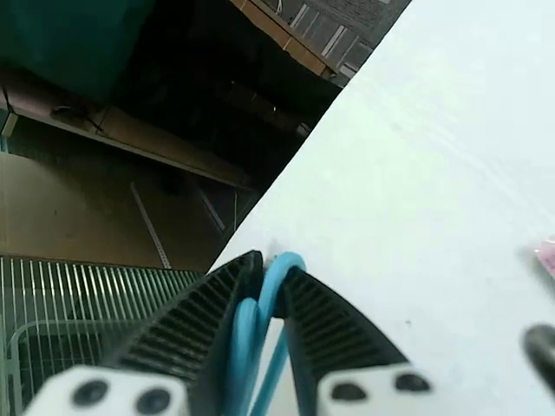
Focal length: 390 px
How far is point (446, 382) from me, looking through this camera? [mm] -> 263
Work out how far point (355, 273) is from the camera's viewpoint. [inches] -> 12.7
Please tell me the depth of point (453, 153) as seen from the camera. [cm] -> 29.4
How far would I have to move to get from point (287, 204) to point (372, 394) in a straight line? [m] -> 0.318
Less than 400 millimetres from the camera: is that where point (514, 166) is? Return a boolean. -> true
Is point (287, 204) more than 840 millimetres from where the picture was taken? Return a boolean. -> false
